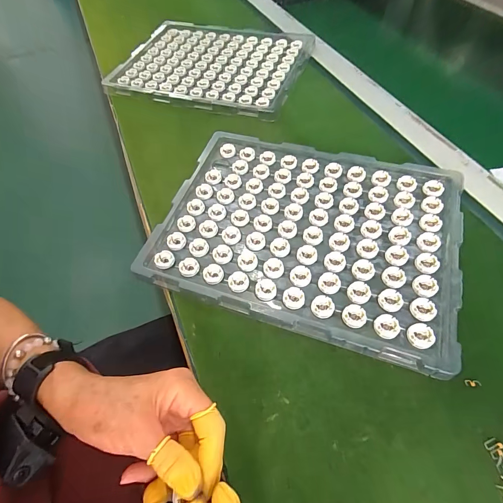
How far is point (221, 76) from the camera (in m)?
0.573
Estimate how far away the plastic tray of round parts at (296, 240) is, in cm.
36.5
